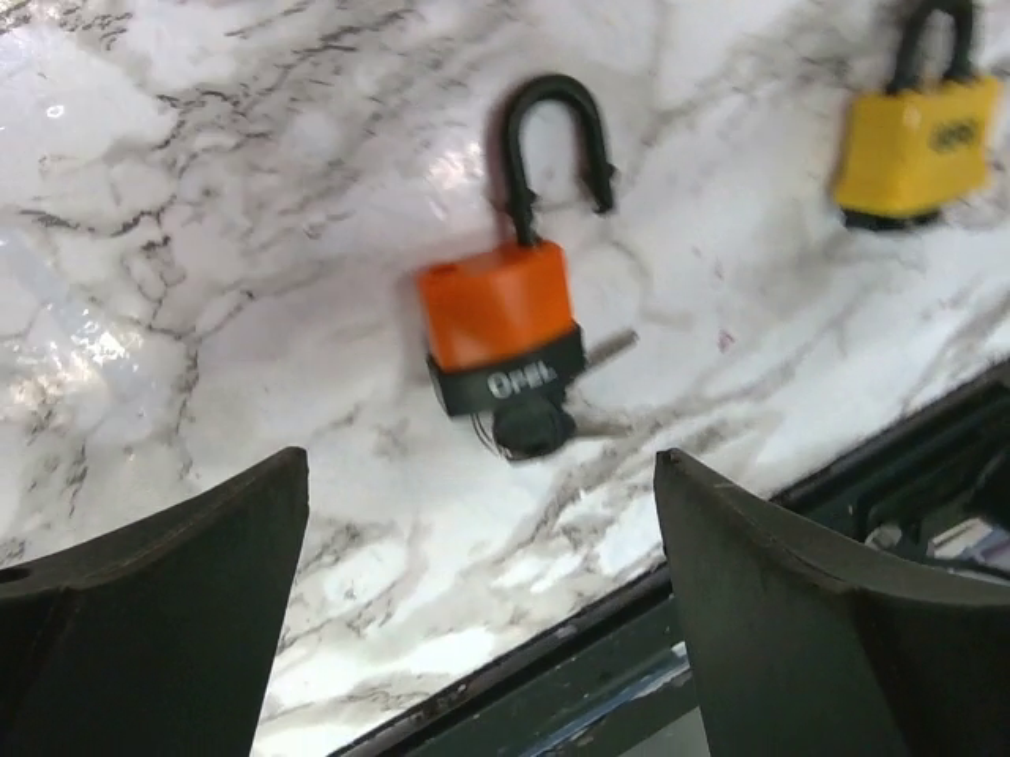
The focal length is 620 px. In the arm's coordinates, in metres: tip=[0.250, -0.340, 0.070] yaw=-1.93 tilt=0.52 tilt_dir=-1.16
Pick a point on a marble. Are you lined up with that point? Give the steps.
Marble: at (232, 174)
Where the gripper would land: (441, 396)
Gap right in the picture ≈ -0.043 m
Gap up in the picture ≈ 0.062 m
Picture right, in the arm's axes = (cos(yaw), sin(yaw)) = (cos(-1.93), sin(-1.93)) = (-0.352, -0.936)
Picture up, in the arm's axes = (-sin(yaw), cos(yaw)) = (0.936, -0.352)
Move = gap right × picture right + gap up × picture up = -0.043 × (-0.352, -0.936) + 0.062 × (0.936, -0.352) = (0.073, 0.018) m
Goal = tip + move = (0.250, -0.340) + (0.073, 0.018) = (0.323, -0.322) m
Distance to move = √(0.073² + 0.018²) = 0.075 m
Lined up (within 0.02 m)? 0.075 ≥ 0.02, so no
